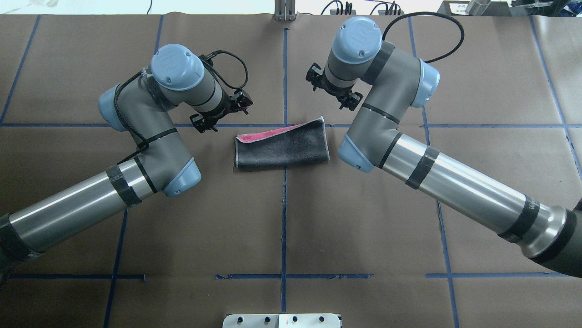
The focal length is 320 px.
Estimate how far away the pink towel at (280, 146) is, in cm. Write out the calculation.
Edges: (278, 127), (283, 166)
Physical size: about 10.8 cm
Size in the image = sqrt((283 - 278)^2 + (166 - 127)^2) = 39 px
Distance = focal length * physical size / size in the image = 320 * 10.8 / 39 = 88.6 cm
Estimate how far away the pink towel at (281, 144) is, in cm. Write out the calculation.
Edges: (235, 149), (327, 138)
Physical size: about 25.1 cm
Size in the image = sqrt((327 - 235)^2 + (149 - 138)^2) = 93 px
Distance = focal length * physical size / size in the image = 320 * 25.1 / 93 = 86.4 cm
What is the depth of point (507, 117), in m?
0.908
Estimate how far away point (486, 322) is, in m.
0.728
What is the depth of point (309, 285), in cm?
74.4
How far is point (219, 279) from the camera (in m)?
0.755
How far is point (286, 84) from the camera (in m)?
0.943
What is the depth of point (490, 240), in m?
0.789
